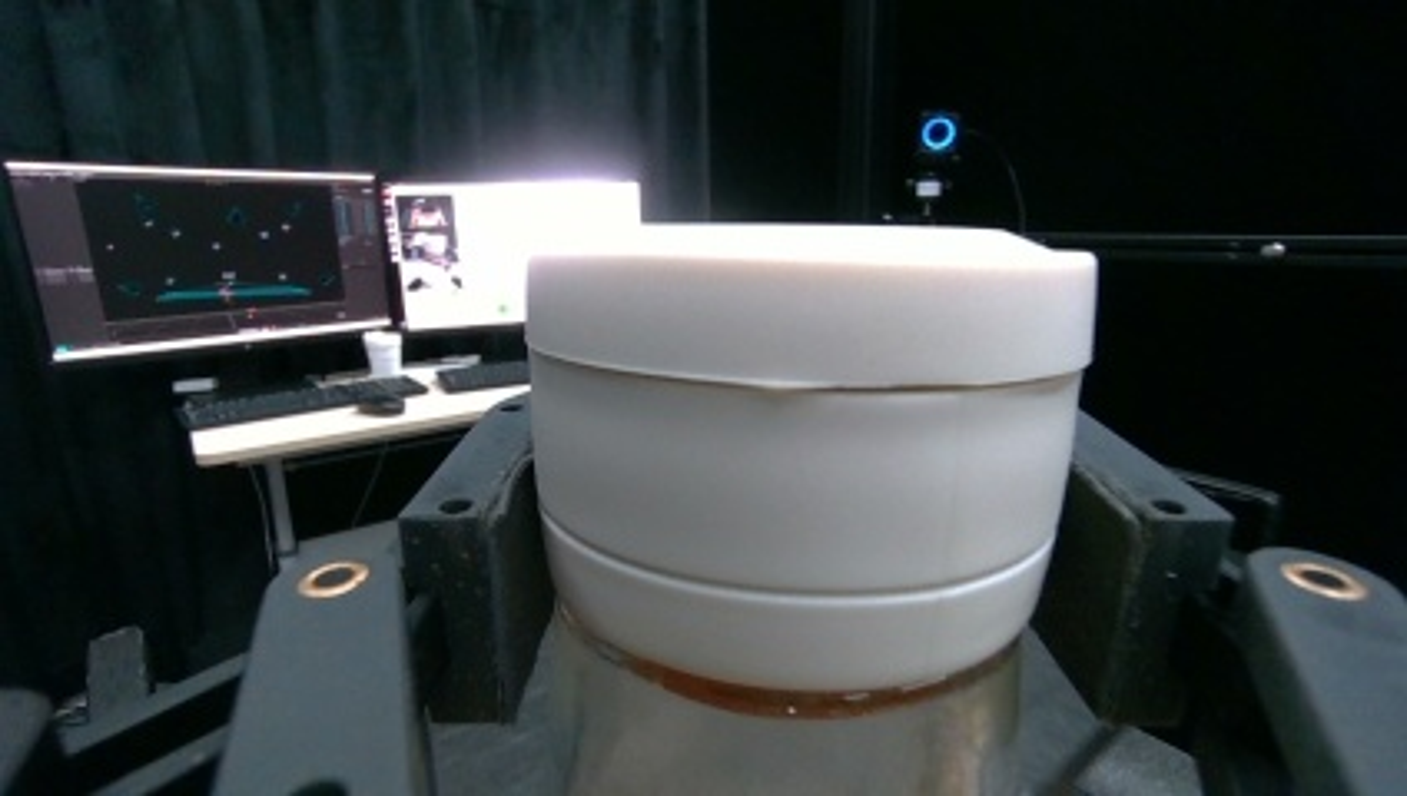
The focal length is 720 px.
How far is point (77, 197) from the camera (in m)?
1.256
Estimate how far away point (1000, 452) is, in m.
0.064
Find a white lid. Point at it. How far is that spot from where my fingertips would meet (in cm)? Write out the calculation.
Where the fingertips would meet: at (765, 446), depth ≈ 11.4 cm
White lid: at (774, 306), depth ≈ 5.7 cm
Forward = object depth - fingertip depth = 5.7 - 11.4 = -5.7 cm
Right of the fingertips ≈ -0.4 cm
Down from the fingertips ≈ -1.5 cm
Total distance = √(forward² + right² + down²) = √((-5.7)² + (-0.4)² + (-1.5)²) = 5.9 cm
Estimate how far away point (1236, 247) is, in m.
0.946
